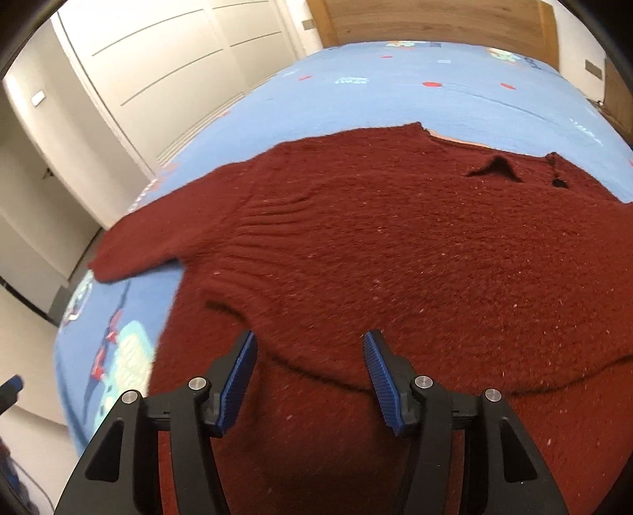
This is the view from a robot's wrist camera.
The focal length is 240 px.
Range to the surface at (482, 116) in m? No need to be exact.
Maybe 0.23 m.

I'm trying to tell which is farther from the camera, the surface at (205, 319) or the surface at (484, 342).
That would be the surface at (205, 319).

Please give distance of the surface at (482, 116) from the surface at (305, 309). (Unit: m) No need to be exact.
Somewhere around 0.35 m.

What's farther from the viewpoint: the surface at (378, 359) or the surface at (383, 306)?
The surface at (383, 306) lies farther out.

What depth does the camera see the surface at (305, 309) at in m? No need to be exact.
That's 0.14 m.

Can you measure the surface at (383, 306) to the surface at (205, 319) in m? No need to be exact.
It's about 0.13 m.

What's the 3D distance the surface at (376, 291) to the surface at (484, 342) in m? No need to be exact.
Around 0.07 m.

